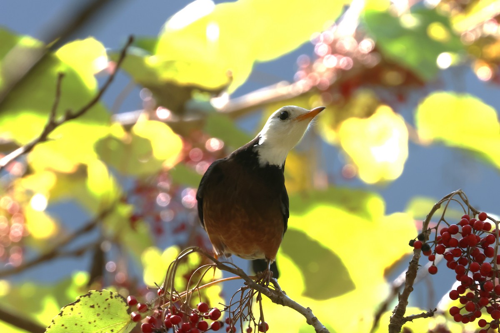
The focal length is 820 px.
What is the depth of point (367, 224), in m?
0.732
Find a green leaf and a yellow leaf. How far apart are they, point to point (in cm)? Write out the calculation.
Green leaf: at (413, 39), depth ≈ 78.4 cm
Yellow leaf: at (376, 144), depth ≈ 95.1 cm
Offset across the image ≈ 9.7 cm
Depth offset = 95.1 - 78.4 = 16.7 cm
Distance = √(offset across the image² + depth offset²) = √(9.7² + 16.7²) = 19.3 cm
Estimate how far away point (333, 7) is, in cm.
81.5
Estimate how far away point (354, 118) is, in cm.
96.8
